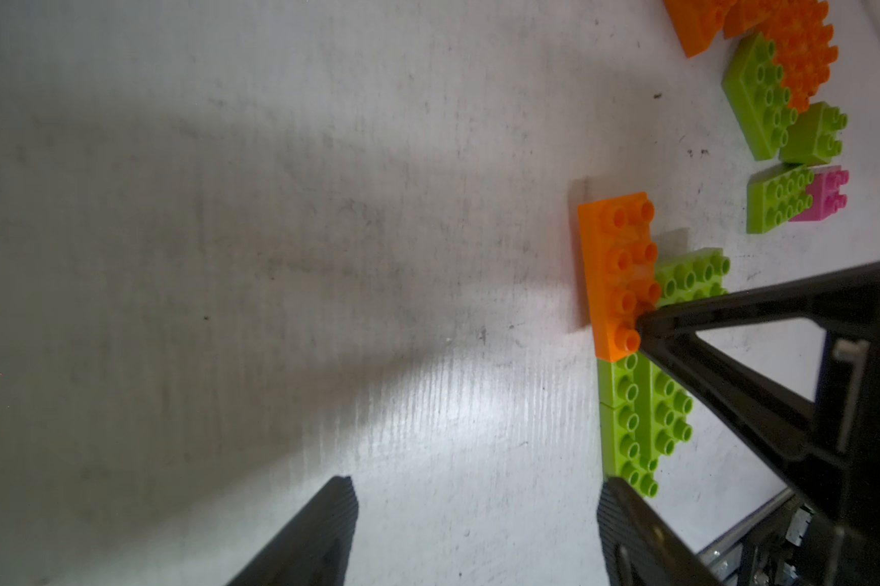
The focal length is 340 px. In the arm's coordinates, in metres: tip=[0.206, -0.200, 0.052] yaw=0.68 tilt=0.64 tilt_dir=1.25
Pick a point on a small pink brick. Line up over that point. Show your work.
Small pink brick: pixel (828, 198)
Going straight down, the gripper lands at: (421, 431)
Offset right in the picture ≈ 0.297 m
Offset up in the picture ≈ 0.097 m
Picture right, in the arm's axes = (cos(yaw), sin(yaw)) = (cos(0.68), sin(0.68)) = (0.778, 0.629)
Picture up, in the arm's axes = (-sin(yaw), cos(yaw)) = (-0.629, 0.778)
Move = offset right · picture right + offset up · picture up = 0.297 · (0.778, 0.629) + 0.097 · (-0.629, 0.778) = (0.170, 0.262) m
Target = tip + move = (0.206, -0.200) + (0.170, 0.262) = (0.376, 0.062) m
Length of the move = √(0.170² + 0.262²) = 0.312 m
Lined up already (within 0.02 m)? 0.312 ≥ 0.02, so no
